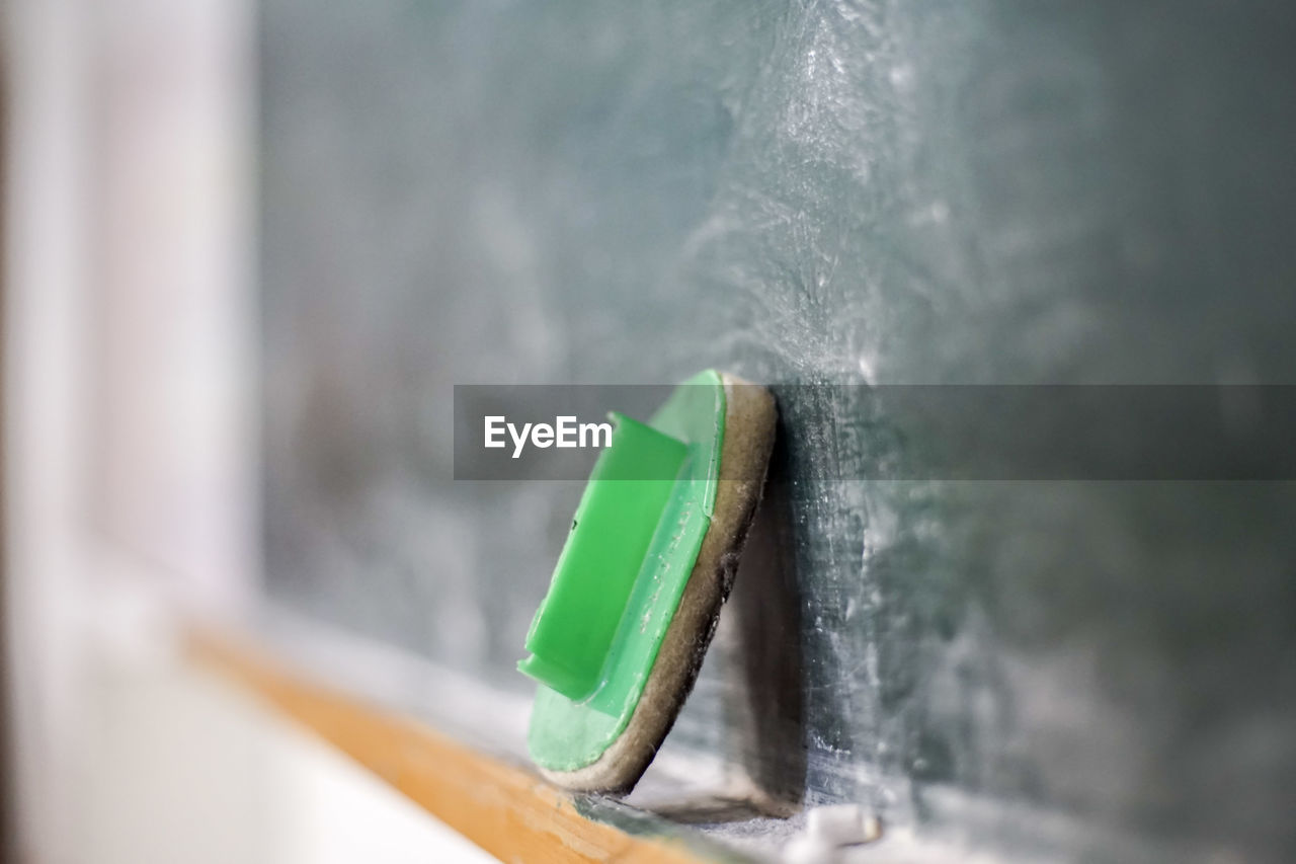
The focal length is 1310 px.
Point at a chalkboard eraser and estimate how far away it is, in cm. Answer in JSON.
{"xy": [643, 581], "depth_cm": 41.0}
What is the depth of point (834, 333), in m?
0.379
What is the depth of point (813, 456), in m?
0.385
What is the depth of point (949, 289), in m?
0.346
